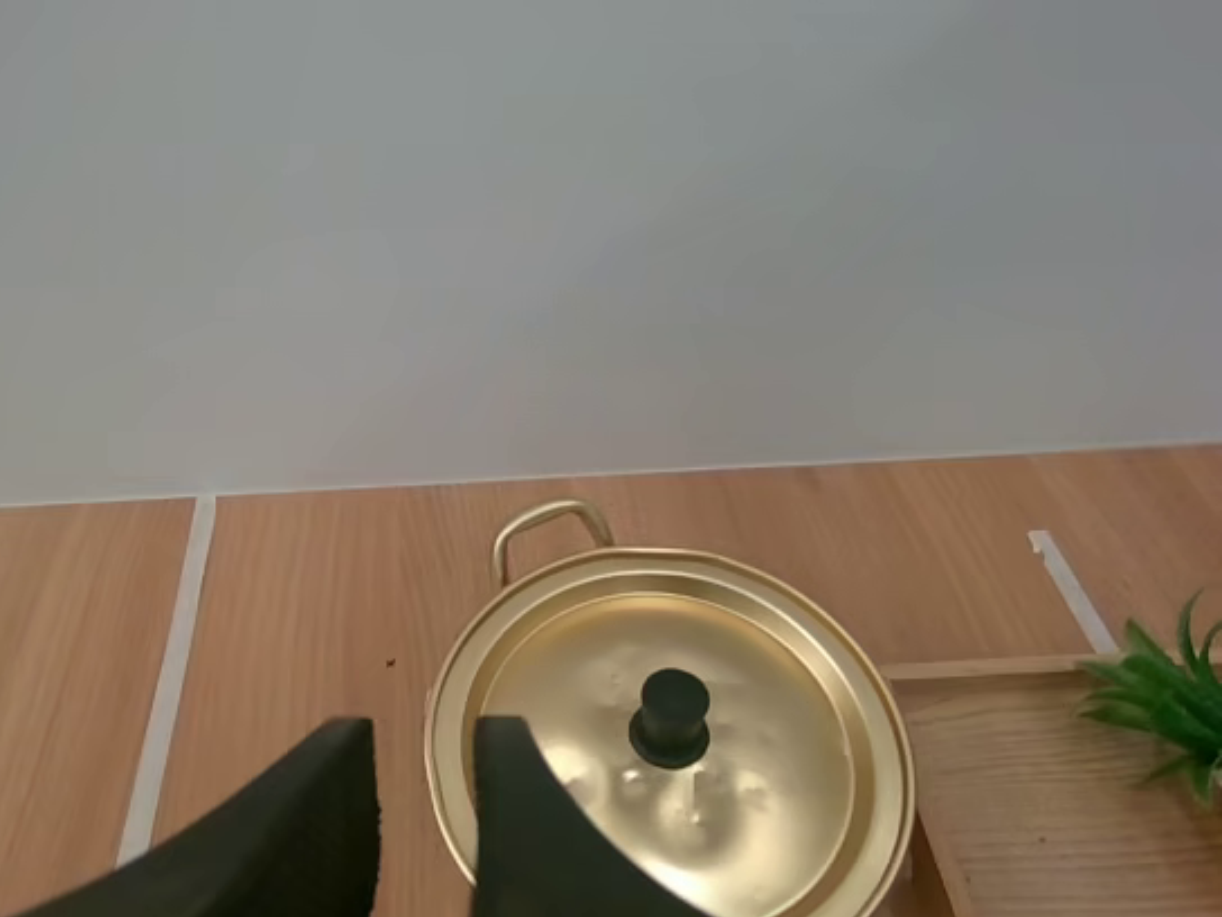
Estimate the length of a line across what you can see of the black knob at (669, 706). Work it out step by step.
True span ≈ 3.5 cm
Opposite edges: (669, 668), (669, 769)
Span in pixels = 769 − 668 = 101 px
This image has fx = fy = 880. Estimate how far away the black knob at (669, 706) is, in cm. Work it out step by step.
Distance = focal length × true span / span in pixels = 880 × 3.5 / 101 = 30.5 cm
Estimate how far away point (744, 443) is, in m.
0.484
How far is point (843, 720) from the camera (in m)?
0.318
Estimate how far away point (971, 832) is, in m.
0.349
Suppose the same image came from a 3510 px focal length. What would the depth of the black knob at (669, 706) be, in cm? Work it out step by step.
Distance = focal length × true span / span in pixels = 3510 × 3.5 / 101 = 121.6 cm
